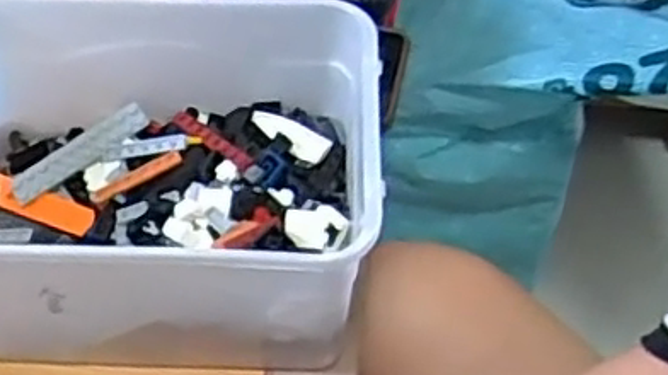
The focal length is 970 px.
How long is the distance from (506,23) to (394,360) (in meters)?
0.268

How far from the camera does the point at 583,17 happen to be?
0.626 metres

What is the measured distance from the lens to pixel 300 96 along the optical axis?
50.7 centimetres

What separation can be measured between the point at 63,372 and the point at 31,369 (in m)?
0.016

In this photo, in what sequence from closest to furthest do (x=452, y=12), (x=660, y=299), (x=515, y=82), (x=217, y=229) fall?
(x=217, y=229) → (x=515, y=82) → (x=452, y=12) → (x=660, y=299)

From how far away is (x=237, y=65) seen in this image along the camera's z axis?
0.490m

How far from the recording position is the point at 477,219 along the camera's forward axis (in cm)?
76.7

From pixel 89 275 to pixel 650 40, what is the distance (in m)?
0.376

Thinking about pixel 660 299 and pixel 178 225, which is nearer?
pixel 178 225

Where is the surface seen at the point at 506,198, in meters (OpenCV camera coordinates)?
(0.132, 0.008, 0.745)

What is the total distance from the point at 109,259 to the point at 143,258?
0.047 feet

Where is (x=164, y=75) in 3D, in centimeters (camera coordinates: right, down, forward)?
(-8.8, -5.8, 49.7)

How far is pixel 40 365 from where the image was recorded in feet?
1.547

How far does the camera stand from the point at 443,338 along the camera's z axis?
0.503 m

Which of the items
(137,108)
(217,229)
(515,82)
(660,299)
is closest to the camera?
(217,229)

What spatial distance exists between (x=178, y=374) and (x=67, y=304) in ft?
0.251

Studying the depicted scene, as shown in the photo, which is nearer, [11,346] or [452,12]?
[11,346]

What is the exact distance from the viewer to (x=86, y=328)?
44.2 cm

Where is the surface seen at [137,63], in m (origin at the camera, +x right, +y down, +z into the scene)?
(-0.100, -0.063, 0.490)

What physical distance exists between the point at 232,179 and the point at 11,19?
5.21 inches

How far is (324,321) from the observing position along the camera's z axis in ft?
1.423

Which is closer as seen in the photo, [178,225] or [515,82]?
[178,225]

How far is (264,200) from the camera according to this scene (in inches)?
18.21
